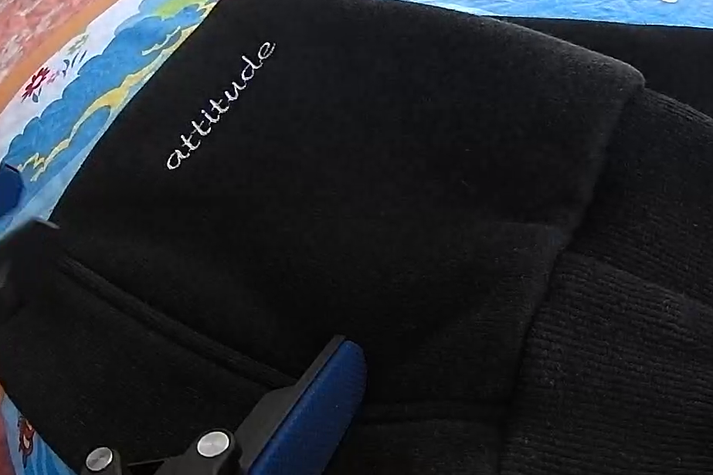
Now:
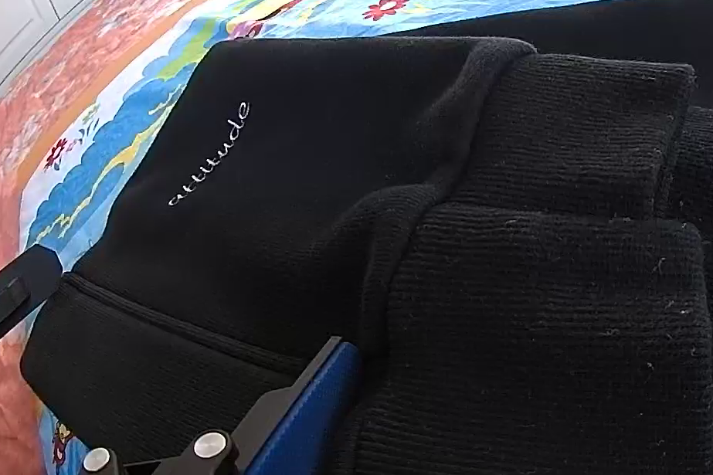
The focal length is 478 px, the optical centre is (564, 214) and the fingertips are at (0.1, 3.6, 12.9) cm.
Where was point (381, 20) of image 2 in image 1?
out of view
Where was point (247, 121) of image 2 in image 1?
[267, 64]
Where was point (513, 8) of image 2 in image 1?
[566, 9]
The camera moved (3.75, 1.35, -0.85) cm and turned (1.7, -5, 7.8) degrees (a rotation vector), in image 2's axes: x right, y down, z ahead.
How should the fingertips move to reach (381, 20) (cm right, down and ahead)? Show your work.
Match in image 1: out of view, so can't triangulate
Depth by eye ≈ 27.9 cm
Right of the camera ≈ -12.0 cm
Down from the camera ≈ -12.8 cm
Offset = (right, down, depth) − fingertips = (-12.0, -12.8, 27.9) − (0.1, 3.6, 12.9) = (-12.1, -16.4, 15.0) cm
Is that point where the fingertips would close? no
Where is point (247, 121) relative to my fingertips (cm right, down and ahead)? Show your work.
Match in image 1: (267, 64)
Lens distortion: too large to triangulate
Depth by eye ≈ 17.4 cm
Right of the camera ≈ -14.0 cm
Down from the camera ≈ -4.1 cm
Offset = (right, down, depth) − fingertips = (-14.0, -4.1, 17.4) − (0.1, 3.6, 12.9) = (-14.1, -7.7, 4.5) cm
Is that point where the fingertips would close? no
